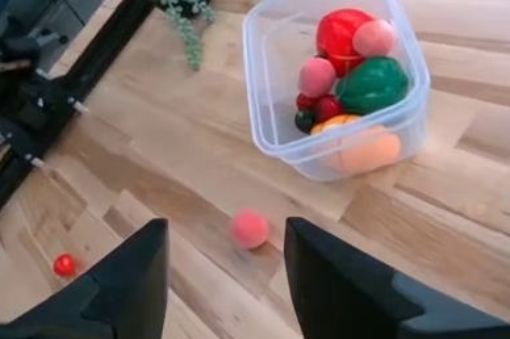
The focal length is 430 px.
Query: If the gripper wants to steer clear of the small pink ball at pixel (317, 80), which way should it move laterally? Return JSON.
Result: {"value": "left"}
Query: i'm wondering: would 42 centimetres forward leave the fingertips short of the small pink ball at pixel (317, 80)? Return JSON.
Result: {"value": false}
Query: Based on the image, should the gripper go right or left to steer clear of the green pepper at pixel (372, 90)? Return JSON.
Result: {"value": "left"}
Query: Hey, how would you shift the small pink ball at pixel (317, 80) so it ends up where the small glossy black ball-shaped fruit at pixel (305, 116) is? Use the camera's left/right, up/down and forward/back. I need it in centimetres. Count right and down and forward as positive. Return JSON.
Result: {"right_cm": -0.7, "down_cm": 2.9, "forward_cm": 1.2}
